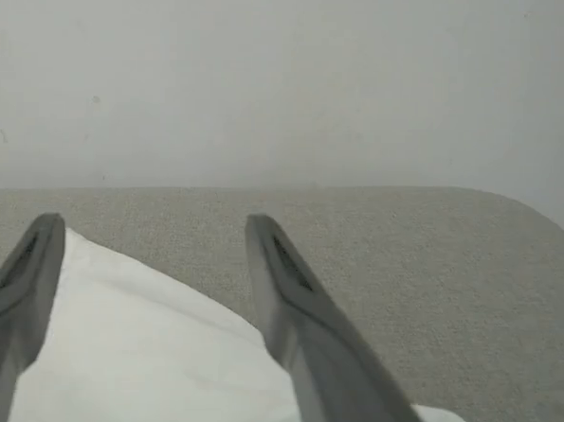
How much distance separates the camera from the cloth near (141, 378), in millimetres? 237 millimetres
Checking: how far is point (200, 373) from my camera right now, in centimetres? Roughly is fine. 24 centimetres
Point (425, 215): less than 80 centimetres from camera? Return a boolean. True
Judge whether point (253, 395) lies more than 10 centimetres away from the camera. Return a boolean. True
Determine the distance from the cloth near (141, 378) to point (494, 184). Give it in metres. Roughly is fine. 0.55 metres
